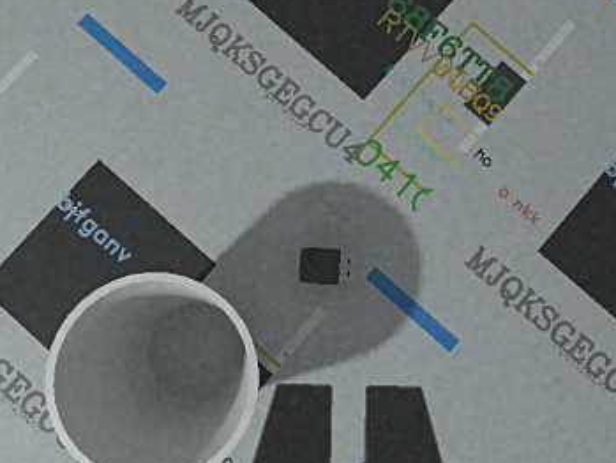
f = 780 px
i need the depth for the plug at pixel [327, 265]

38.9 cm

Give an estimate of the distance between pixel [177, 27] and pixel [426, 371].

21.9 cm

need distance the cup at pixel [152, 380] to the plug at pixel [327, 265]

10.1 cm

Give me the range from the camera to the cup at pixel [152, 380].

38.5 cm

What's the distance from my viewpoint to pixel [177, 27]?

40.4 cm

